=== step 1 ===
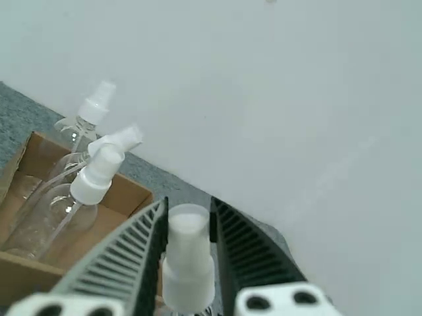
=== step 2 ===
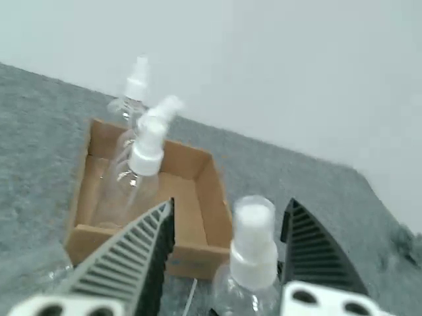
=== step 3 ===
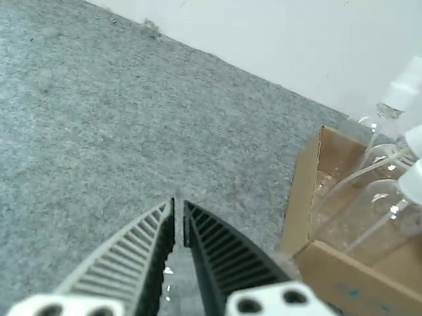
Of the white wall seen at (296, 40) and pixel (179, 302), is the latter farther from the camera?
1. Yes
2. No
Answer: 2
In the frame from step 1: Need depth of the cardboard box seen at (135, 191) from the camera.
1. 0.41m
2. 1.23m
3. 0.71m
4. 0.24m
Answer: 1
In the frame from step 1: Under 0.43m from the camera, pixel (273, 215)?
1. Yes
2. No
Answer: 2
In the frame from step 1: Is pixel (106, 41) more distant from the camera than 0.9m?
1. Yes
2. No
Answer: 2
